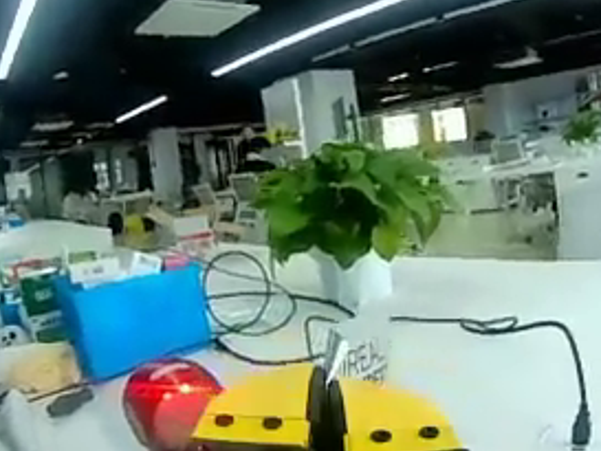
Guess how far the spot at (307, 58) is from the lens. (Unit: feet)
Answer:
Around 15.9 ft
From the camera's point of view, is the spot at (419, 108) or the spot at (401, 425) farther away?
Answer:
The spot at (419, 108)
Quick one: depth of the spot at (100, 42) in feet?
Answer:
Around 14.5 ft
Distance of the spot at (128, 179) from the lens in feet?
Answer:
Around 18.1 ft
